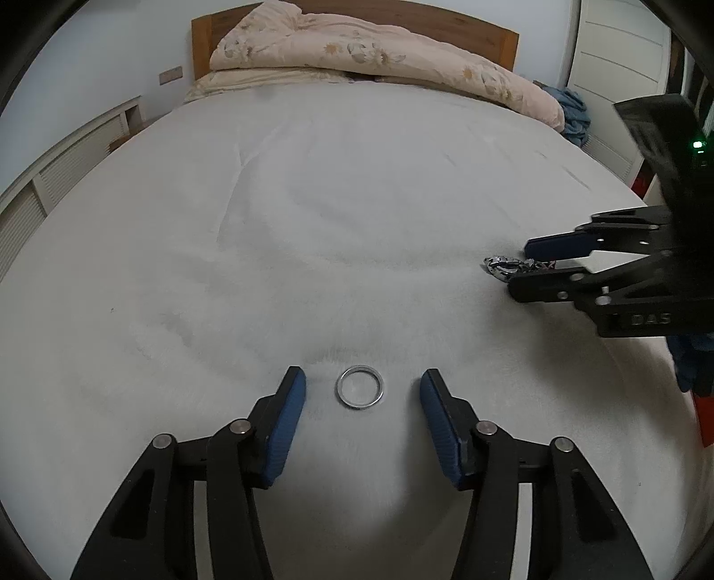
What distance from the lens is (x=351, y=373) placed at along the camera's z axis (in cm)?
12.5

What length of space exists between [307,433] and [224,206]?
198 millimetres

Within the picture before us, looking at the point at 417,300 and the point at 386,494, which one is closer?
the point at 386,494

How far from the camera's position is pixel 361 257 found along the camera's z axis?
0.570ft

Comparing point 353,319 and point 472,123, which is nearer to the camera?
point 353,319

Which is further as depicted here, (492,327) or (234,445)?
(492,327)

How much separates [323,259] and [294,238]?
0.03 metres

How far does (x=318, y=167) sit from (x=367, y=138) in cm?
12.2

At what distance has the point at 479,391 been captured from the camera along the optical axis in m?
0.12

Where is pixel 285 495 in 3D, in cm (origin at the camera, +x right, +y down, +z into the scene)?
(-3.1, 7.8, 8.8)

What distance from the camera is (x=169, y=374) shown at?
114mm

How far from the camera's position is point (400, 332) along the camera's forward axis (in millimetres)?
141

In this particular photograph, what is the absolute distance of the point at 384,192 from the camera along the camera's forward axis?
0.754 ft

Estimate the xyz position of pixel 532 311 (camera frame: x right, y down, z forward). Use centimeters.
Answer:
(11.1, 0.5, 15.6)

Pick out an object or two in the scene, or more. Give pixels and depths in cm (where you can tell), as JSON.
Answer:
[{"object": "watch", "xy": [501, 267], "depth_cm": 17.8}, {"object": "white bed sheet", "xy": [334, 222], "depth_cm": 19.5}, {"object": "thin silver ring bangle", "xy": [359, 387]}, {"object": "wooden headboard", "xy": [491, 26]}, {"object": "folded floral duvet", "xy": [357, 50]}]

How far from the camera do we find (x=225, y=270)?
0.527ft

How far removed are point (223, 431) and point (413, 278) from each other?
0.434 feet

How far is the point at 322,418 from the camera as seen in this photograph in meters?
0.11
